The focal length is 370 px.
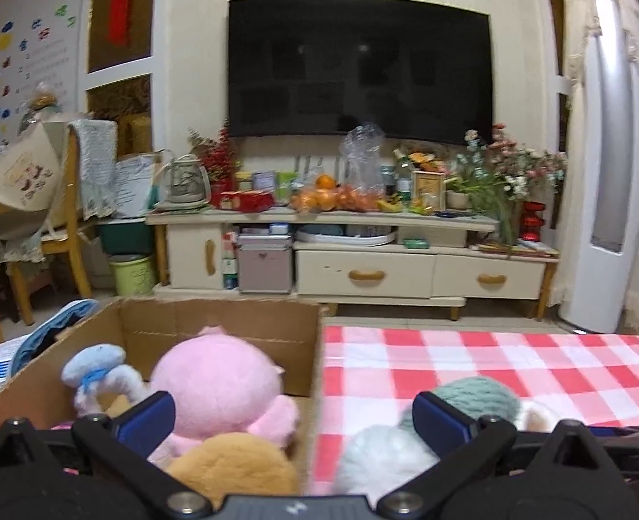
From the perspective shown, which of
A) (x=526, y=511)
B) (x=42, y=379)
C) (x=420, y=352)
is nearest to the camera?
(x=526, y=511)

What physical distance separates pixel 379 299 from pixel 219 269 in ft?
1.912

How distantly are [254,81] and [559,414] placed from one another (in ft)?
4.562

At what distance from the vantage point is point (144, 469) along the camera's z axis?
0.059 metres

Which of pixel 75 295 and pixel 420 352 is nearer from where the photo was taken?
pixel 420 352

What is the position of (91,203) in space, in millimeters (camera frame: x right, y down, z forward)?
(-825, -232, 1150)

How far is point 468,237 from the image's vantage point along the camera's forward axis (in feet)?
4.322

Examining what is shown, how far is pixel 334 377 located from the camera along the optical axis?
34.6 cm

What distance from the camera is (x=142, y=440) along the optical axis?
9.0 centimetres

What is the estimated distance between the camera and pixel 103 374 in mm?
208

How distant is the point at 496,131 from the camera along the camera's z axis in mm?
1335

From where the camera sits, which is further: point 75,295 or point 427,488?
point 75,295

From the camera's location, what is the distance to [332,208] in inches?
49.51

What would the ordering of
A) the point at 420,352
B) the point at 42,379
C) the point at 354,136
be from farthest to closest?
the point at 354,136 → the point at 420,352 → the point at 42,379

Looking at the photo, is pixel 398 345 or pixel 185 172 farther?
pixel 185 172

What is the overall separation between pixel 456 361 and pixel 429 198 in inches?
39.81

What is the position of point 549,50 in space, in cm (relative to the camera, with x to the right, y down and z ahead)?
(102.8, -96.7, 120.4)

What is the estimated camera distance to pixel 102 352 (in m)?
0.218

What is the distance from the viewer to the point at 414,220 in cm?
123.4

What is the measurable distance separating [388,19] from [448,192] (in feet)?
2.389

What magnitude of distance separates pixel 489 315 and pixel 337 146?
0.893 metres

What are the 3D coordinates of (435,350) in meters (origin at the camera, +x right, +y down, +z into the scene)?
(0.133, 0.100, 0.397)

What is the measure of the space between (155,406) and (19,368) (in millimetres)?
402
